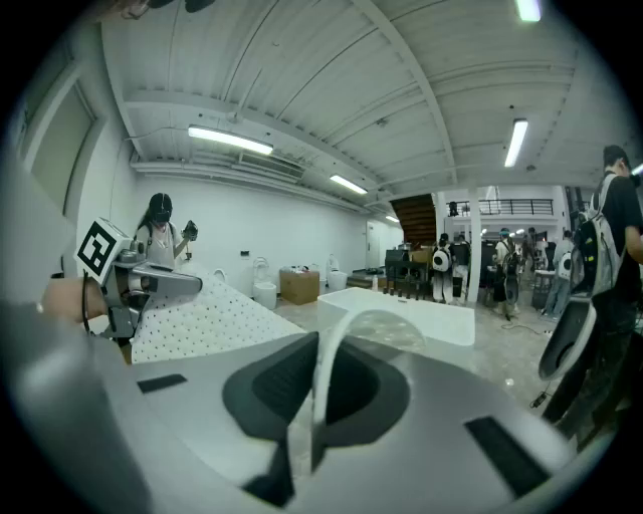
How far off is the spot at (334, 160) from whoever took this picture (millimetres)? 2402 millimetres, roughly.
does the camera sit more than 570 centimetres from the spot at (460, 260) no
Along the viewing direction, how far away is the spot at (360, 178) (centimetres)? The spot at (360, 178) sits about 342.2 centimetres away.
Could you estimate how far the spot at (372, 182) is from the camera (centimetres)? The camera is 325.5 centimetres from the spot at (372, 182).
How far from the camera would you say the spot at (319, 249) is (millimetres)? 4367 millimetres from the camera.
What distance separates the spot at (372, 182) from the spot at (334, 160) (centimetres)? Straight line: 127.2 centimetres.
